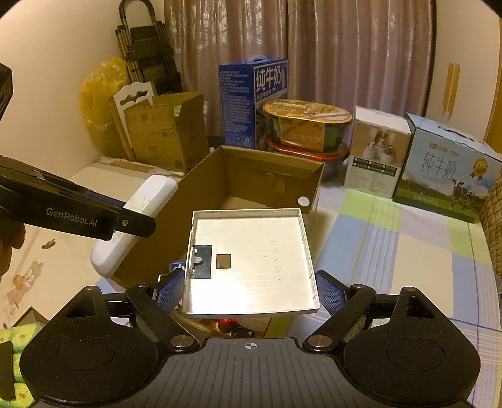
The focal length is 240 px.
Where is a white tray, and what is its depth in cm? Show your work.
Position in the image: (269, 278)
Opposite edges: (186, 264), (311, 261)
Size in pixels = √((311 − 186)² + (264 − 261)²) = 125 px
Real size ≈ 8.1 cm
Distance = focal length × real size ÷ size in pixels = 240 × 8.1 ÷ 125 = 15.6 cm
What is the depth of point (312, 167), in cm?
40.5
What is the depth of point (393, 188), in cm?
49.1
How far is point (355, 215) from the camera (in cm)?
47.8
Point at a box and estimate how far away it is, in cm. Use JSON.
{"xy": [380, 135], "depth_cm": 42.6}
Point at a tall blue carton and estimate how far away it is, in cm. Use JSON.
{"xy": [250, 83], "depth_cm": 45.7}
